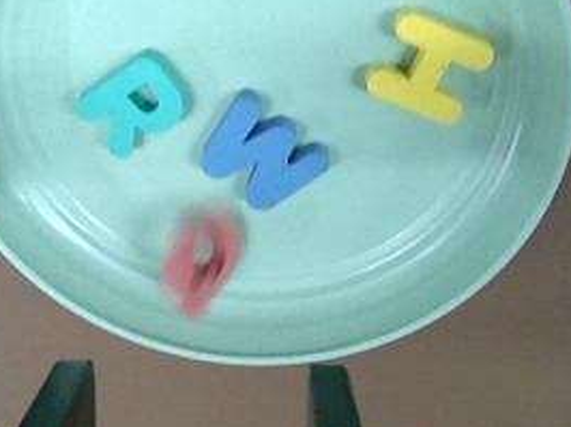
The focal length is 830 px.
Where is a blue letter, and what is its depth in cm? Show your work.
Position in the image: (262, 151)
Edge pixels: (219, 123), (302, 188)
Size in pixels = √((302 − 219)² + (188 − 123)²) = 105 px
Actual size ≈ 3.6 cm
Distance = focal length × actual size / size in pixels = 830 × 3.6 / 105 = 28.5 cm
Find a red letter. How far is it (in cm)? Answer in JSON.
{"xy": [205, 262], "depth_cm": 30.2}
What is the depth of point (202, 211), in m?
0.297
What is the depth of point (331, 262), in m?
0.301
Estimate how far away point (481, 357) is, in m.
0.329
